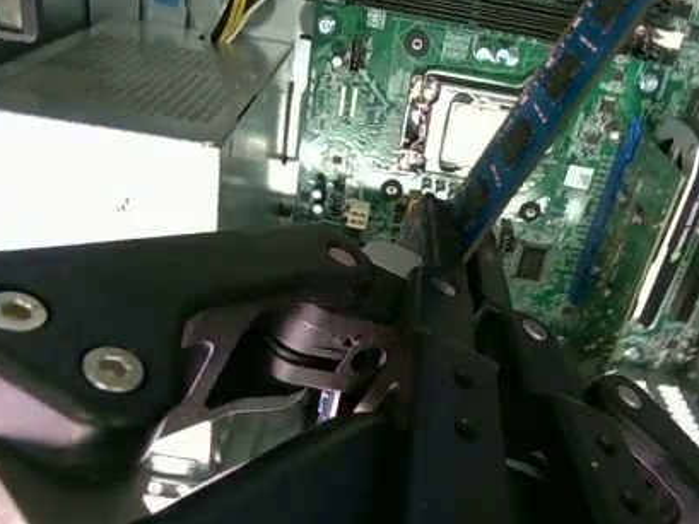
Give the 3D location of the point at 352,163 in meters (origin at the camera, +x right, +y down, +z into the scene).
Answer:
(0.002, -0.051, 0.353)

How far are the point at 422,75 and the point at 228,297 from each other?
0.258 meters

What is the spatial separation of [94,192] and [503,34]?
7.88 inches

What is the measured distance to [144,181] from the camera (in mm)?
211

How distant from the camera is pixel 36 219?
8.67 inches

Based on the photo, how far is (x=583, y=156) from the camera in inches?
13.38

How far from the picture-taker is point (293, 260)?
4.20 inches

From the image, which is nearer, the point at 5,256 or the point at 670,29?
the point at 5,256

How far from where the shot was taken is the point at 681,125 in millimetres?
286

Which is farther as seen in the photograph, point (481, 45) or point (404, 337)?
point (481, 45)

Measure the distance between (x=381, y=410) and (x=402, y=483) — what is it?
0.075ft

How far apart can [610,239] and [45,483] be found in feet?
1.019

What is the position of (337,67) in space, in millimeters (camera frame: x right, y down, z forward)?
(-5, -93, 329)

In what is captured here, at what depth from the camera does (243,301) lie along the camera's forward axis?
0.313 ft

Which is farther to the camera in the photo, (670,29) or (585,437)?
(670,29)

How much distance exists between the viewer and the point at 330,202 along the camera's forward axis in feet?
1.193

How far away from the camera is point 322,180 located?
35.8cm
